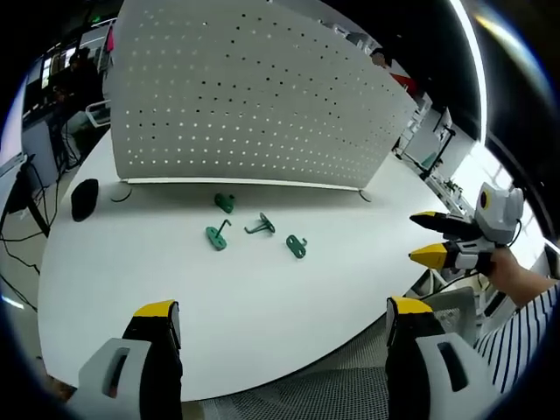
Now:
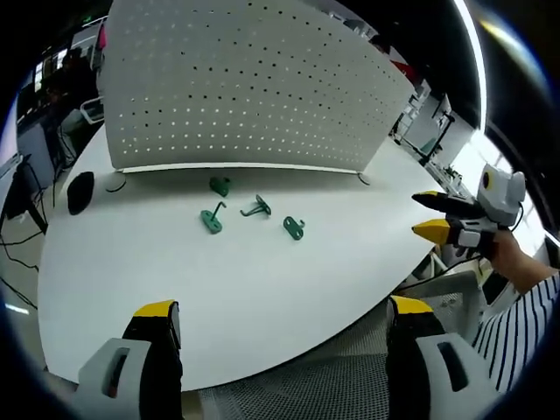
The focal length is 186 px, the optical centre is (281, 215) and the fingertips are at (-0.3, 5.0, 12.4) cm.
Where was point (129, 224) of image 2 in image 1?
[134, 235]
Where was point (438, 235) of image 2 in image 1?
[435, 261]
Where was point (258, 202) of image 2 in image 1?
[262, 220]
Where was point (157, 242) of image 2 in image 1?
[161, 256]
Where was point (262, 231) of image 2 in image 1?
[266, 249]
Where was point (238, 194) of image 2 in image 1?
[242, 211]
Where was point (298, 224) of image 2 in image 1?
[300, 243]
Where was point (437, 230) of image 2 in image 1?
[434, 256]
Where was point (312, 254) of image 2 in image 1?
[314, 272]
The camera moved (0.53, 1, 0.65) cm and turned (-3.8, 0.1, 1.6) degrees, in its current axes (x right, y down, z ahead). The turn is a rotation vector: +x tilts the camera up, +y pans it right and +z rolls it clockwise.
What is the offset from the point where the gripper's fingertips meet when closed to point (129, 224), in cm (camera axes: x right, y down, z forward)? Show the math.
Same point in image 1: (134, 235)
Lens distortion: too large to triangulate
Depth by eye ≈ 22.1 cm
Right of the camera ≈ -24.0 cm
Down from the camera ≈ 1.4 cm
From the fingertips = (right, down, depth) − fingertips = (-24.0, 1.4, 22.1) − (-0.3, 5.0, 12.4) = (-23.7, -3.6, 9.7) cm
Between the fingers? no
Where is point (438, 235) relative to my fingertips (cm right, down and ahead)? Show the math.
Same point in image 1: (435, 261)
Lens distortion: too large to triangulate
Depth by eye ≈ 15.6 cm
Right of the camera ≈ 18.2 cm
Down from the camera ≈ 2.3 cm
From the fingertips = (right, down, depth) − fingertips = (18.2, 2.3, 15.6) − (-0.3, 5.0, 12.4) = (18.5, -2.7, 3.2) cm
Between the fingers? no
